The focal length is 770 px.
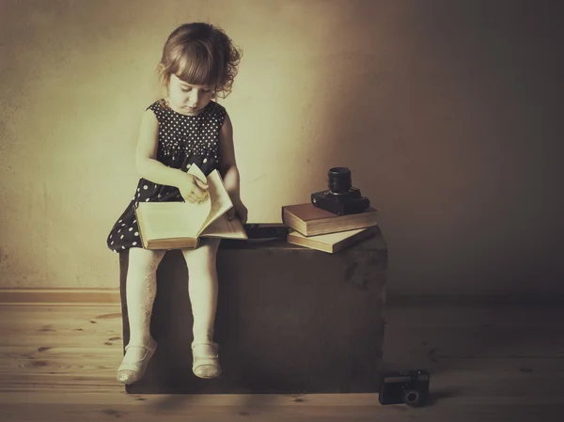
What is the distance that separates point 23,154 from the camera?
2.32 metres

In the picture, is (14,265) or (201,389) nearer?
(201,389)

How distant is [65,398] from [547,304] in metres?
1.52

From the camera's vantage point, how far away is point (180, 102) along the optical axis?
1.87 metres

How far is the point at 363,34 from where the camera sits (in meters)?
2.24

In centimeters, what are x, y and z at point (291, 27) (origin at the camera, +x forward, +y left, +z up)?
(222, -3, 53)

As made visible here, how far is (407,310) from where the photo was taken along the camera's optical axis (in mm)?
2455

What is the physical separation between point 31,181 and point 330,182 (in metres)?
0.97

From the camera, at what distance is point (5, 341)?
7.20ft

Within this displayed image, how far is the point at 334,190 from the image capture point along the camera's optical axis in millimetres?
1931

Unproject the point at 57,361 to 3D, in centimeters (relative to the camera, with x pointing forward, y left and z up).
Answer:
(208, 60, -40)

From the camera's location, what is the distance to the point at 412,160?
92.9 inches

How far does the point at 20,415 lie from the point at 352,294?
84 centimetres

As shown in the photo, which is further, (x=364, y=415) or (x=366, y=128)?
(x=366, y=128)

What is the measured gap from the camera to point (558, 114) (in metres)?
2.34

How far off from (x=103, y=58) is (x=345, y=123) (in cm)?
73

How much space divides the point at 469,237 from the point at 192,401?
1.05m

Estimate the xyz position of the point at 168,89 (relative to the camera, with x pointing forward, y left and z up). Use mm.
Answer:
(1897, 277, 297)

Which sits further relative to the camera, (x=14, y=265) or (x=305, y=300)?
(x=14, y=265)

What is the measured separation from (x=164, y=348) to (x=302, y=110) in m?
0.82

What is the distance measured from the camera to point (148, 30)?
2215mm
